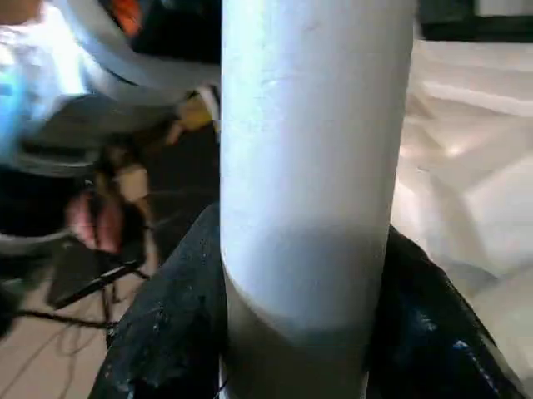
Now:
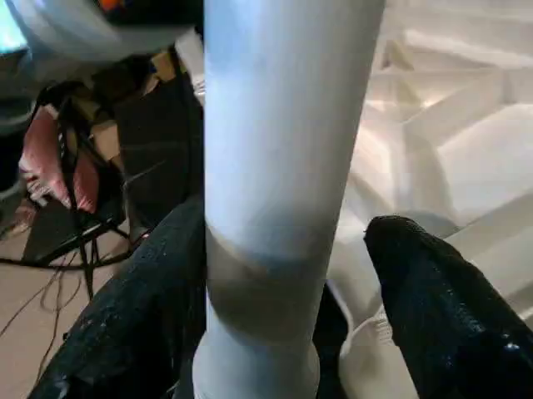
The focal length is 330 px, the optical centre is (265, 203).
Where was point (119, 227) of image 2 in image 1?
[140, 269]
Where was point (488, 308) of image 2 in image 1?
on the gripper
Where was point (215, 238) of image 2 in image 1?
moved
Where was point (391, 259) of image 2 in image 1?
on the gripper
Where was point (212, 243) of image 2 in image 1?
moved
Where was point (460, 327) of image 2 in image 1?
on the gripper
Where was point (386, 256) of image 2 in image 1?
on the gripper
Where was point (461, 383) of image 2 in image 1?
on the gripper
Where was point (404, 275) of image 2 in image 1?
on the gripper
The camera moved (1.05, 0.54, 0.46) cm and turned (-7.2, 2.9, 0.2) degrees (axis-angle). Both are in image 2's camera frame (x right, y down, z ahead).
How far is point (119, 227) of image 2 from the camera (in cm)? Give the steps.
Match in image 1: (140, 269)
Lens distortion: small
Without the rotation = (140, 269) rotated by (7.2, -2.9, -0.2) degrees = (123, 228)
Parallax in x = 123 − 119 = 4 px, too small to triangulate
Estimated depth ≈ 93.0 cm
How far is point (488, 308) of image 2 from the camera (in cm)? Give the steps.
Match in image 1: it moves with the camera, so can't triangulate
Estimated depth ≈ 6.6 cm
